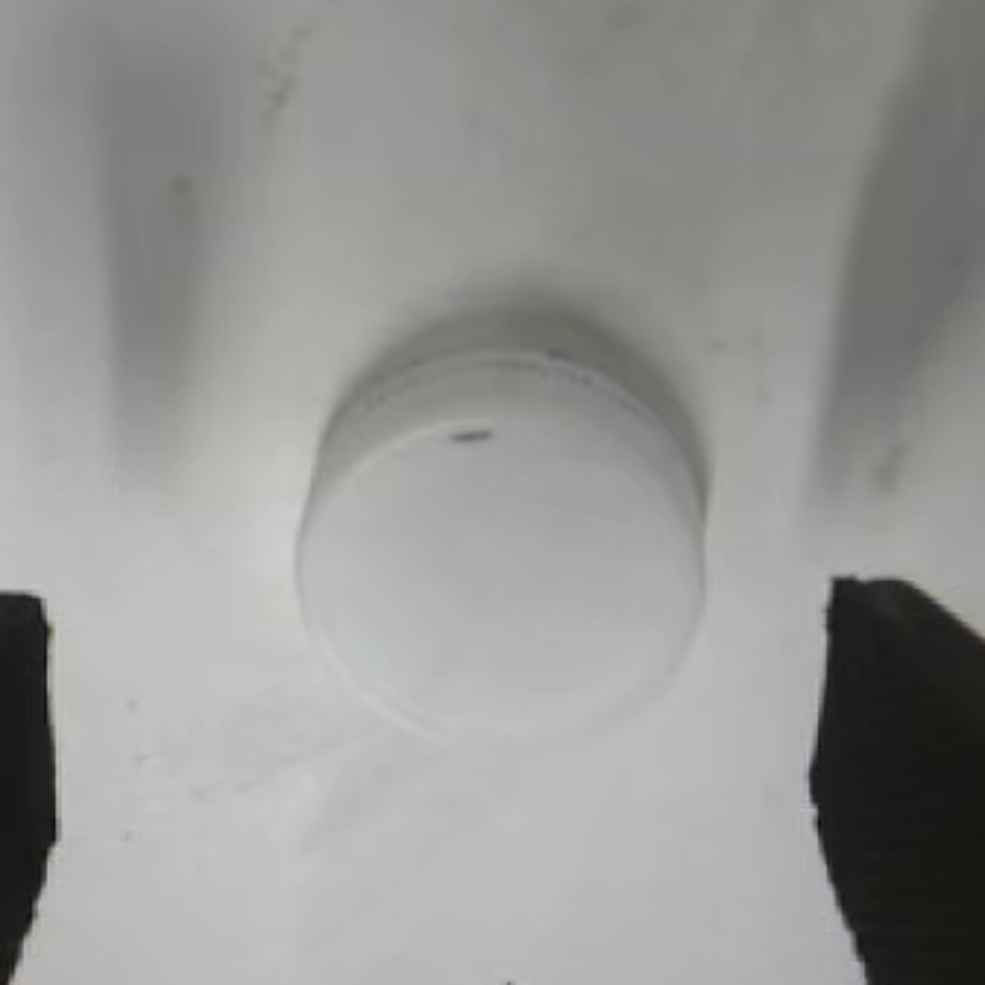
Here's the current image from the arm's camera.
1. what's the side-to-side gap from the fingers to the cap
0.6cm to the right
2. Depth reading at the cap?
13.6cm
3. My hand camera: how far up or down to the cap from my aim?
0.4cm up
